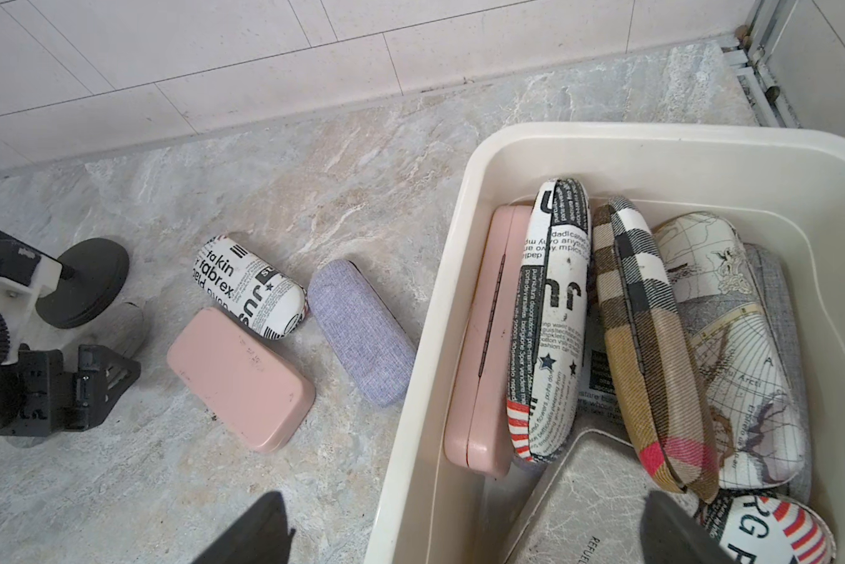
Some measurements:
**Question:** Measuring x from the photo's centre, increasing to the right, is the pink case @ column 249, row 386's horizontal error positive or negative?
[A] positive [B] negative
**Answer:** B

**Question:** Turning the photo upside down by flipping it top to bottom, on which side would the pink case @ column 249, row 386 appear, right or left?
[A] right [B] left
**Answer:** B

